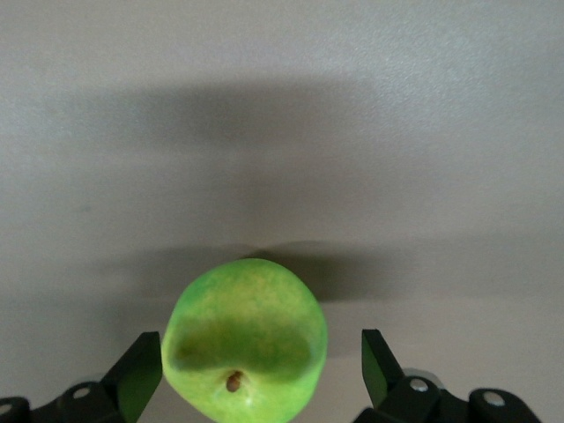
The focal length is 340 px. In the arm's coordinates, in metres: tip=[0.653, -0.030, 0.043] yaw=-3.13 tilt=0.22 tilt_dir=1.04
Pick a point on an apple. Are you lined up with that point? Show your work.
Apple: at (246, 343)
Where the gripper would land: (261, 337)
Gap right in the picture ≈ -0.003 m
Gap up in the picture ≈ 0.011 m
Picture right, in the arm's axes = (cos(yaw), sin(yaw)) = (cos(-3.13), sin(-3.13)) = (-1.000, -0.012)
Picture up, in the arm's axes = (-sin(yaw), cos(yaw)) = (0.012, -1.000)
Move = gap right × picture right + gap up × picture up = -0.003 × (-1.000, -0.012) + 0.011 × (0.012, -1.000) = (0.003, -0.011) m
New position = tip + move = (0.653, -0.030) + (0.003, -0.011) = (0.656, -0.041) m
Distance to move = √(0.003² + (-0.011)²) = 0.011 m
Lined up (within 0.02 m)? 0.011 < 0.02, so yes
